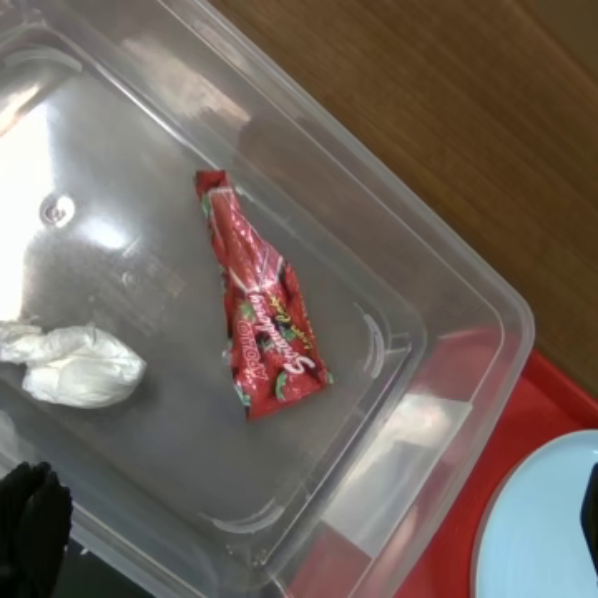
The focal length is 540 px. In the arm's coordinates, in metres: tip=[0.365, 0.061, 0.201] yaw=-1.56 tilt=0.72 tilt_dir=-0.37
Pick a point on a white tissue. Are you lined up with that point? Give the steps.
White tissue: at (83, 367)
Where the gripper would land, going straight down: (202, 438)
Gap right in the image ≈ -0.059 m
Gap up in the image ≈ 0.033 m
Image right, in the arm's axes = (cos(yaw), sin(yaw)) = (cos(-1.56), sin(-1.56)) = (0.011, -1.000)
Image up, in the arm's axes = (-sin(yaw), cos(yaw)) = (1.000, 0.011)
Move = gap right × image right + gap up × image up = -0.059 × (0.011, -1.000) + 0.033 × (1.000, 0.011) = (0.032, 0.059) m
Goal = tip + move = (0.365, 0.061) + (0.032, 0.059) = (0.397, 0.120) m
Distance to move = √(0.032² + 0.059²) = 0.067 m
Lined up (within 0.02 m)? 0.067 ≥ 0.02, so no
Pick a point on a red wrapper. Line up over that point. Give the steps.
Red wrapper: at (276, 362)
Where the gripper would land, going straight down: (202, 438)
Gap right in the image ≈ 0.036 m
Gap up in the image ≈ 0.040 m
Image right, in the arm's axes = (cos(yaw), sin(yaw)) = (cos(-1.56), sin(-1.56)) = (0.011, -1.000)
Image up, in the arm's axes = (-sin(yaw), cos(yaw)) = (1.000, 0.011)
Move = gap right × image right + gap up × image up = 0.036 × (0.011, -1.000) + 0.040 × (1.000, 0.011) = (0.040, -0.036) m
Goal = tip + move = (0.365, 0.061) + (0.040, -0.036) = (0.405, 0.025) m
Distance to move = √(0.040² + (-0.036)²) = 0.054 m
Lined up to begin with (within 0.02 m)? 0.054 ≥ 0.02, so no
